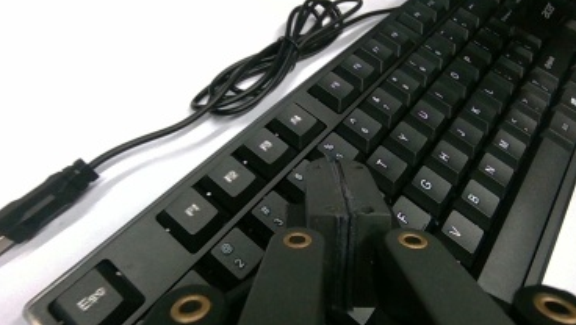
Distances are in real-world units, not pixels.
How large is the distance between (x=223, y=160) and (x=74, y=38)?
0.419ft

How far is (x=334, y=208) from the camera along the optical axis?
76 mm

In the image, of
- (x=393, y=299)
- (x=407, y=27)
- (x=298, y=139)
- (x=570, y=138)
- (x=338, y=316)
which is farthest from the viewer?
(x=407, y=27)

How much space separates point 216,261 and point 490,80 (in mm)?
165

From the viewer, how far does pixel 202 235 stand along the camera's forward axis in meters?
0.115

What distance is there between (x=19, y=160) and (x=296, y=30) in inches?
5.87

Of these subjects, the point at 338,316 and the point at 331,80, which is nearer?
the point at 338,316

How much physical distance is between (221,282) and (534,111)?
0.171 meters

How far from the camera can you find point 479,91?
17.0cm

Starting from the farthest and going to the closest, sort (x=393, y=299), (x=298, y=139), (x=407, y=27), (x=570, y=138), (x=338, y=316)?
1. (x=407, y=27)
2. (x=570, y=138)
3. (x=298, y=139)
4. (x=338, y=316)
5. (x=393, y=299)

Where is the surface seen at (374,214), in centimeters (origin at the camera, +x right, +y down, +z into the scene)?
(1.9, 1.2, 7.4)

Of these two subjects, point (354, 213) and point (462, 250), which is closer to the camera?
point (354, 213)

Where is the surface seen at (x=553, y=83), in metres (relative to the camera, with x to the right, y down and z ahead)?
(0.149, -0.044, 0.183)

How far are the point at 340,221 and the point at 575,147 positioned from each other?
0.535 feet

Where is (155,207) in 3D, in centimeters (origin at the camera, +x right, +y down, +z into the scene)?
(-4.6, 1.6, 12.1)

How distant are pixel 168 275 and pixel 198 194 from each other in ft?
0.093

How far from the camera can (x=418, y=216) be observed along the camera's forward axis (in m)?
0.127

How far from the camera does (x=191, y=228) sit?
115 mm

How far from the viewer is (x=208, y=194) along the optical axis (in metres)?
0.127

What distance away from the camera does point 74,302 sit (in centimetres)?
10.0

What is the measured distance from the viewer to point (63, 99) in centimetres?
16.5

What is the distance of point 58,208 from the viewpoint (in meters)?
0.130

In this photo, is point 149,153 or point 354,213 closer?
point 354,213
